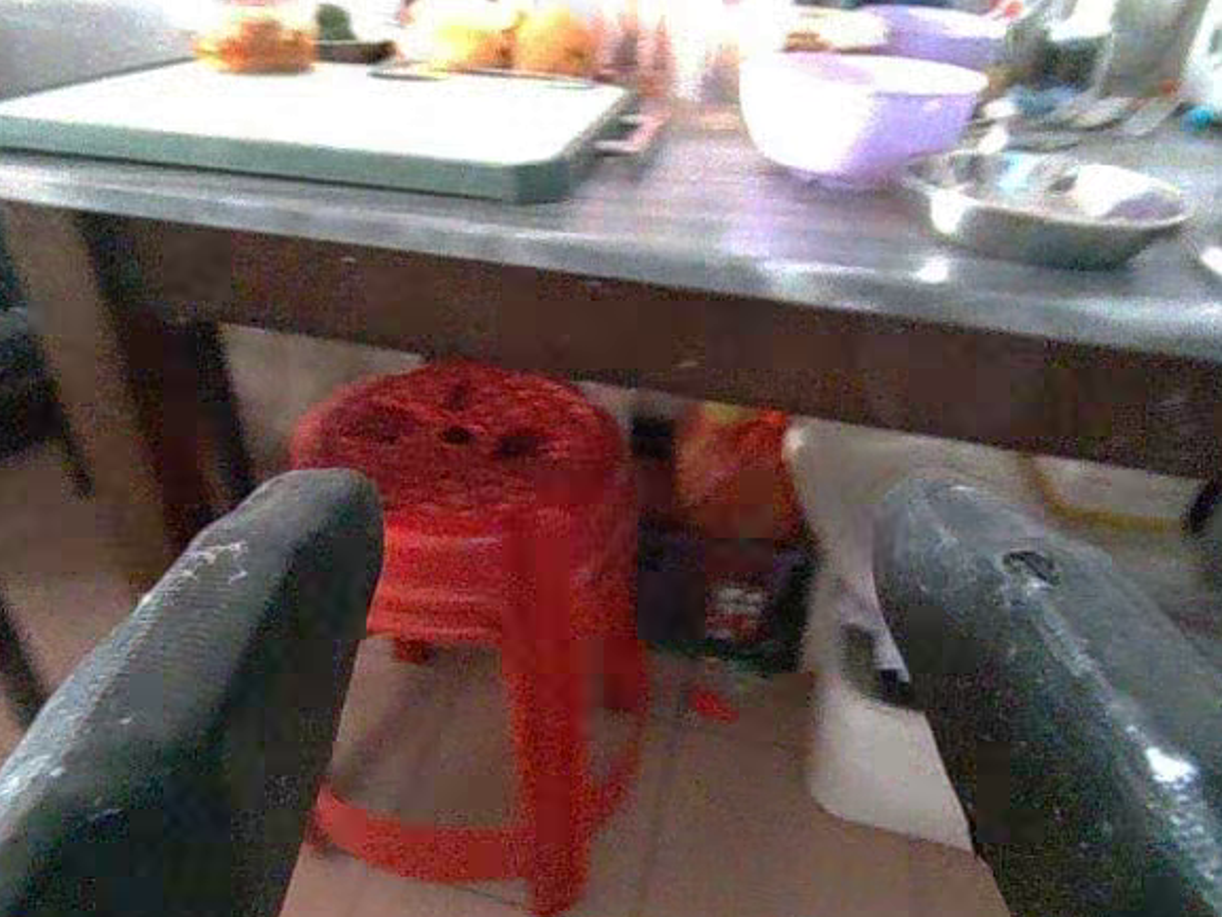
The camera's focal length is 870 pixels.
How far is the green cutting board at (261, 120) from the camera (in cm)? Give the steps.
True size: about 38.4 cm
Opposite edges: (4, 101), (593, 145)
Size in the image = sqrt((593 - 4)^2 + (145 - 101)^2) = 591 px
Distance = focal length * true size / size in the image = 870 * 38.4 / 591 = 56.5 cm
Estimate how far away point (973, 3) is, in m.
0.896
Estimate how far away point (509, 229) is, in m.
0.437
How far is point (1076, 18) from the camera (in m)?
0.845
